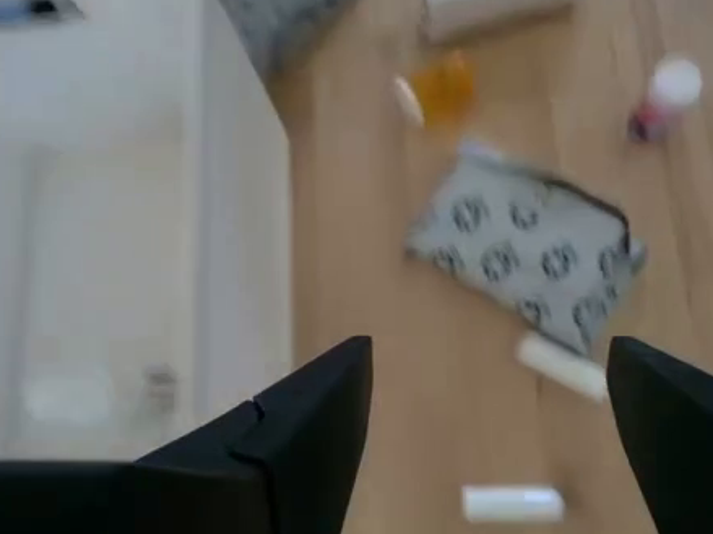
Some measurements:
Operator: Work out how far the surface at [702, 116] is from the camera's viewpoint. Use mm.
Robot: 459 millimetres
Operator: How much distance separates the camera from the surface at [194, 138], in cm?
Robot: 30.2 centimetres
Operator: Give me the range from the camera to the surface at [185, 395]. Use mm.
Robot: 270 millimetres
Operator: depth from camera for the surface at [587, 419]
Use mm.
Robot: 404 millimetres
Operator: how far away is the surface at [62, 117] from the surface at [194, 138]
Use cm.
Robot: 29.9 centimetres
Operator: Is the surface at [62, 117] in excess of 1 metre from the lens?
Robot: No
